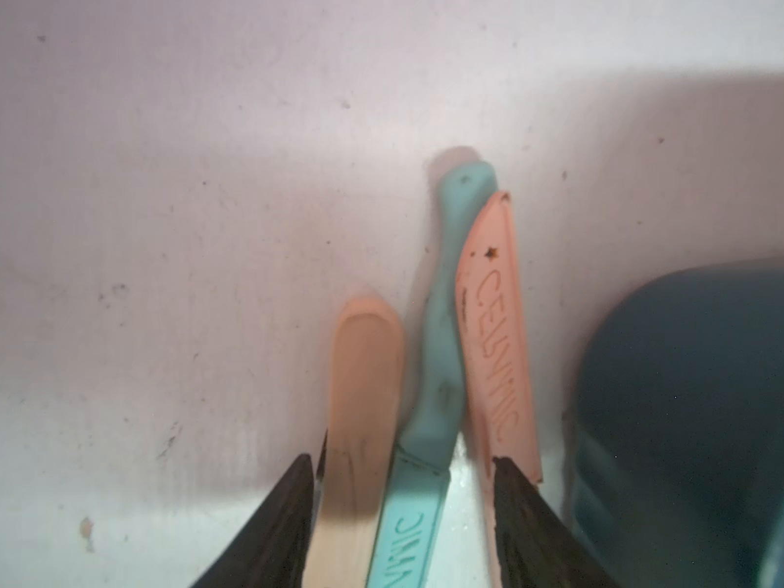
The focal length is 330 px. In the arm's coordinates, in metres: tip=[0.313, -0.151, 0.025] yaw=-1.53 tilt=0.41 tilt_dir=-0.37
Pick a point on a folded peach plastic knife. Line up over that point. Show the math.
Folded peach plastic knife: pixel (365, 387)
Where the gripper would land: (395, 462)
Error right in the picture ≈ -0.009 m
Error up in the picture ≈ 0.023 m
Picture right, in the arm's axes = (cos(yaw), sin(yaw)) = (cos(-1.53), sin(-1.53)) = (0.041, -0.999)
Picture up, in the arm's axes = (-sin(yaw), cos(yaw)) = (0.999, 0.041)
Move = error right × picture right + error up × picture up = -0.009 × (0.041, -0.999) + 0.023 × (0.999, 0.041) = (0.023, 0.010) m
Target = tip + move = (0.313, -0.151) + (0.023, 0.010) = (0.336, -0.141) m
Distance to move = √(0.023² + 0.010²) = 0.025 m
Lined up before moving (within 0.02 m)? 0.025 ≥ 0.02, so no
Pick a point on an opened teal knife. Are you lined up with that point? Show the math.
Opened teal knife: pixel (442, 356)
Where the gripper would land: (395, 462)
Error right in the picture ≈ 0.014 m
Error up in the picture ≈ 0.031 m
Picture right, in the arm's axes = (cos(yaw), sin(yaw)) = (cos(-1.53), sin(-1.53)) = (0.041, -0.999)
Picture up, in the arm's axes = (-sin(yaw), cos(yaw)) = (0.999, 0.041)
Move = error right × picture right + error up × picture up = 0.014 × (0.041, -0.999) + 0.031 × (0.999, 0.041) = (0.032, -0.013) m
Target = tip + move = (0.313, -0.151) + (0.032, -0.013) = (0.345, -0.164) m
Distance to move = √(0.032² + (-0.013)²) = 0.035 m
Lined up (within 0.02 m)? 0.035 ≥ 0.02, so no
